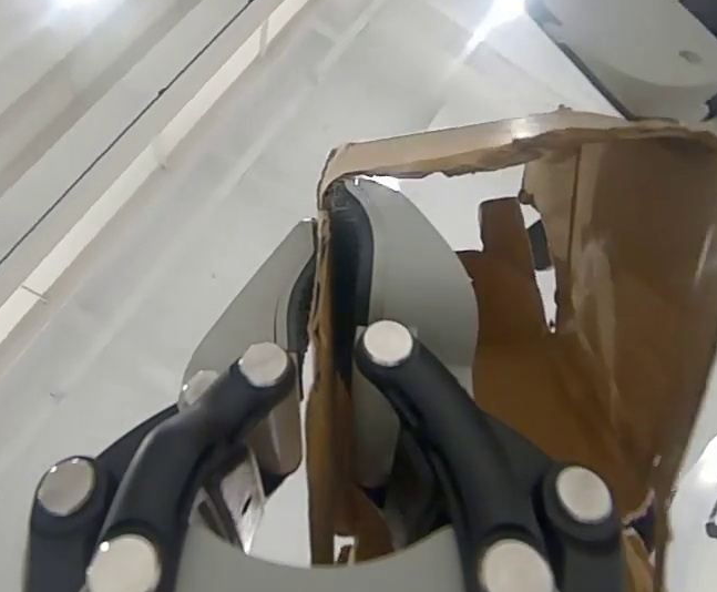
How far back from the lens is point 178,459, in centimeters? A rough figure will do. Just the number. 8
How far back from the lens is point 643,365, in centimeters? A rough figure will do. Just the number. 14
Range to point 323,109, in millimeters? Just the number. 4134
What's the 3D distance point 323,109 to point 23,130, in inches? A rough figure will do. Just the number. 89
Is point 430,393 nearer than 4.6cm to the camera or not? No.
